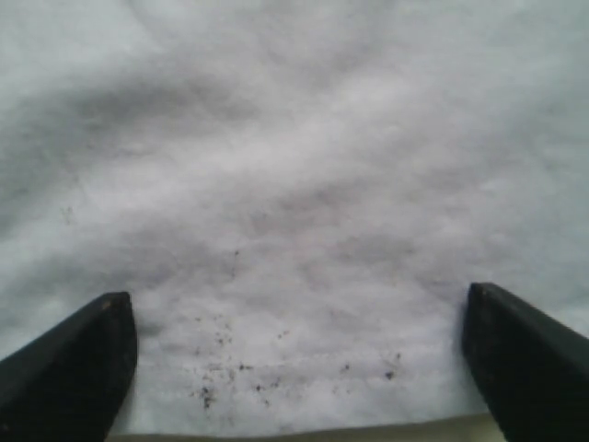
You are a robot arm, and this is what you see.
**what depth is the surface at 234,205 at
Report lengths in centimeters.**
12.0

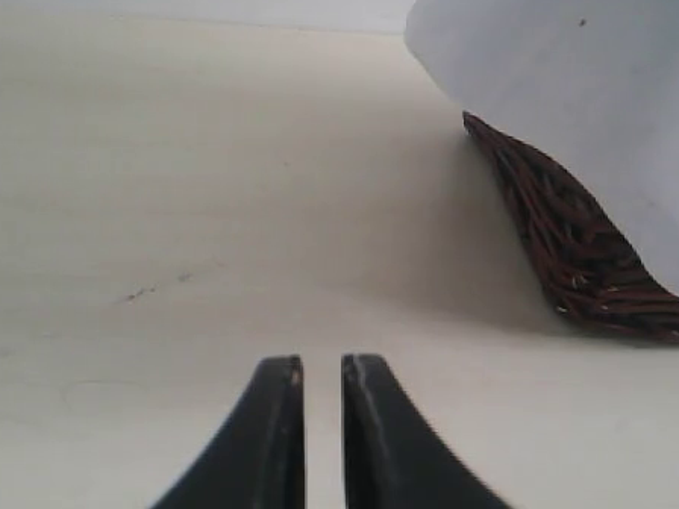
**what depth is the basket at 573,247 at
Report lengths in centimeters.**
39.6

